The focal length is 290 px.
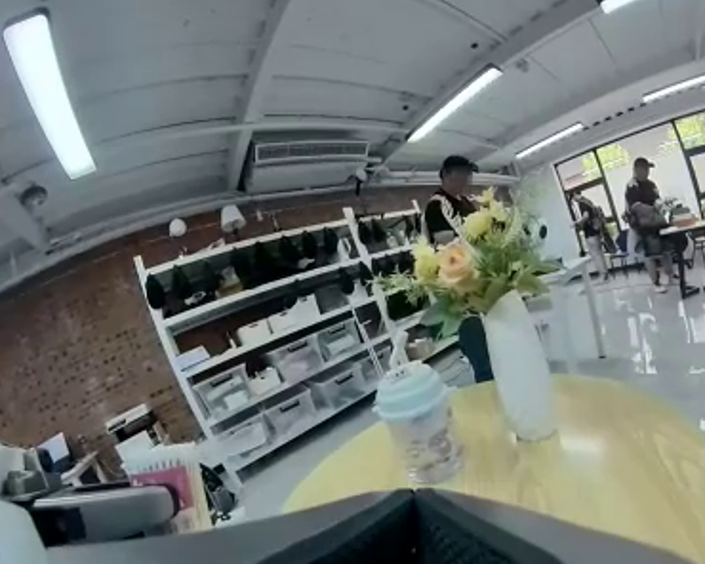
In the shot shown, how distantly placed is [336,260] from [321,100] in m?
1.522

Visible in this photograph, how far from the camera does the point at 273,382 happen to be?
231.4 cm

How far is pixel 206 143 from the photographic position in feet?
8.613

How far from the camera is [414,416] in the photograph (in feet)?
0.982

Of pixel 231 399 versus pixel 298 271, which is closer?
pixel 231 399

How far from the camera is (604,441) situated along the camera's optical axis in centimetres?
21.7

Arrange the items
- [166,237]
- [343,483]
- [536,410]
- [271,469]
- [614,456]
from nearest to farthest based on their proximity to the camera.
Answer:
[614,456], [536,410], [343,483], [271,469], [166,237]

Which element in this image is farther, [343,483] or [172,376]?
[172,376]

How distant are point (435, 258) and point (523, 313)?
125mm

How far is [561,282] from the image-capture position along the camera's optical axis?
127.7cm

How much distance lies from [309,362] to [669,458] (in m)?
2.465

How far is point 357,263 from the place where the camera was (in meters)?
3.006

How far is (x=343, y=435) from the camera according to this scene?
7.188 feet

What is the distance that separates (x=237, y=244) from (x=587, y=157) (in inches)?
222.78

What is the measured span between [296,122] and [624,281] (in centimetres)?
478.2

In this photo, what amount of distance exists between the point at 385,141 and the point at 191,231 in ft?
8.087

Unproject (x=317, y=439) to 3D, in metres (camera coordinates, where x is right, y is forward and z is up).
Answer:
(-0.358, 2.298, -1.351)

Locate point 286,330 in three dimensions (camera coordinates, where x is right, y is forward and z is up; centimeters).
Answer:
(-58.2, 252.8, -41.0)

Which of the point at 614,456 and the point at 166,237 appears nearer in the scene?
the point at 614,456

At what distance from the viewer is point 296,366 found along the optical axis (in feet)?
7.877

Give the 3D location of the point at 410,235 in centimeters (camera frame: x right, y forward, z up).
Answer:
(67.5, 343.4, 57.0)

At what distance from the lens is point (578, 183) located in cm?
428.7

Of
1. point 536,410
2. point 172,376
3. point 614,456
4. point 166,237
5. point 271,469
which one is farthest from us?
point 166,237
